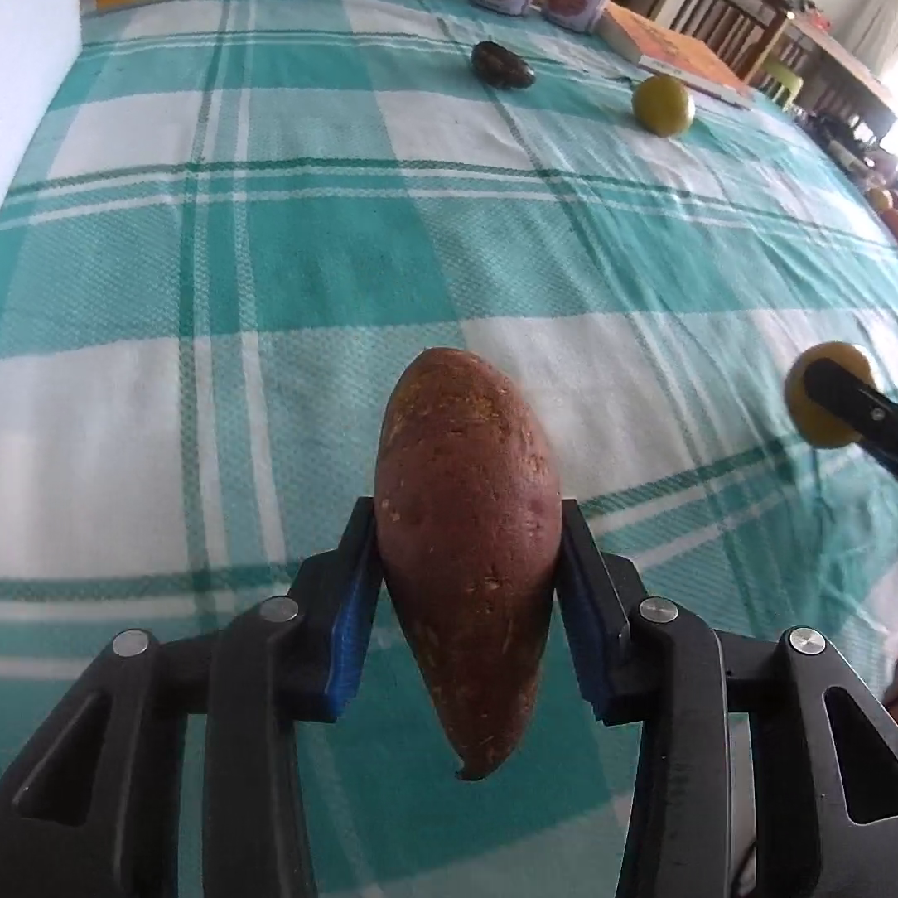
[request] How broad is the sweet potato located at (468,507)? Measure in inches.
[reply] ~1.3 in
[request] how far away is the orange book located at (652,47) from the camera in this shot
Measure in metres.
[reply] ~0.448 m
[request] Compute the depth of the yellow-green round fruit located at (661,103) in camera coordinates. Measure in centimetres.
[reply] ~32.9 cm
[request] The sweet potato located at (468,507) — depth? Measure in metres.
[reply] ~0.092 m
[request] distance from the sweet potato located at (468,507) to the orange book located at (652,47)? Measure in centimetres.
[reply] ~56.7 cm
